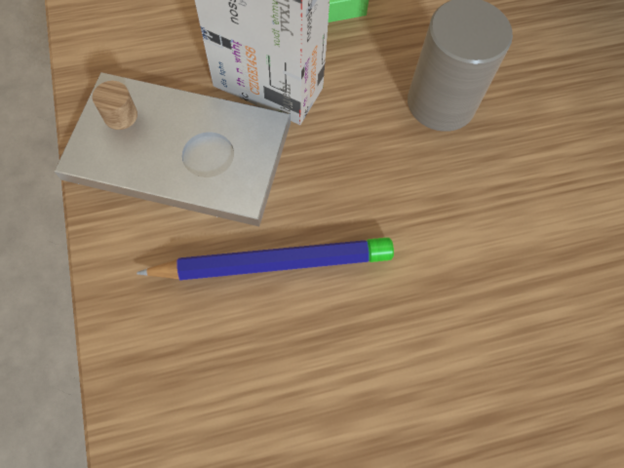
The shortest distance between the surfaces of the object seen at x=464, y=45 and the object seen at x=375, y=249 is 7 cm.
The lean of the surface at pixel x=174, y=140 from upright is 90°.
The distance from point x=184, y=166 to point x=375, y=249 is 10 cm.
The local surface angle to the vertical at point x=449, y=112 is 0°.
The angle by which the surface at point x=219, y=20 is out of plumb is 0°.
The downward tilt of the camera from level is 68°.
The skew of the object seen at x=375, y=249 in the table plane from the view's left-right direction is 6°.
